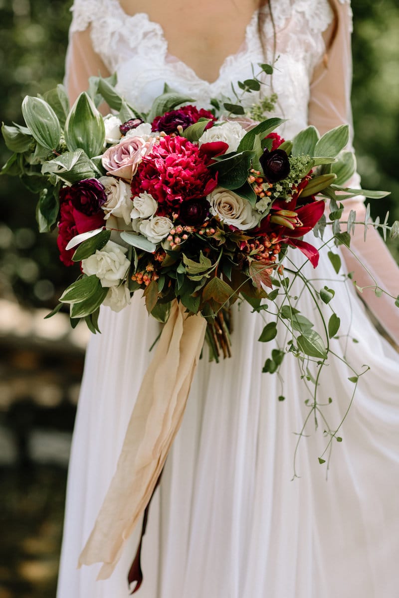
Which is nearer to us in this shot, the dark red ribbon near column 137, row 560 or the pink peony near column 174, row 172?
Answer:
pink peony
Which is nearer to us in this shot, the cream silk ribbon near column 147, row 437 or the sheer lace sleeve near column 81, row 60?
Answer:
cream silk ribbon
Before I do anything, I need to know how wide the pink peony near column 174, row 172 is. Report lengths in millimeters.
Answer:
108
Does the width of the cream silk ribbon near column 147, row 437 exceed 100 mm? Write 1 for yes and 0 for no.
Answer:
0
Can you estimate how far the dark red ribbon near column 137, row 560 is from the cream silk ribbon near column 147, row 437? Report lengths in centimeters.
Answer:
18.1
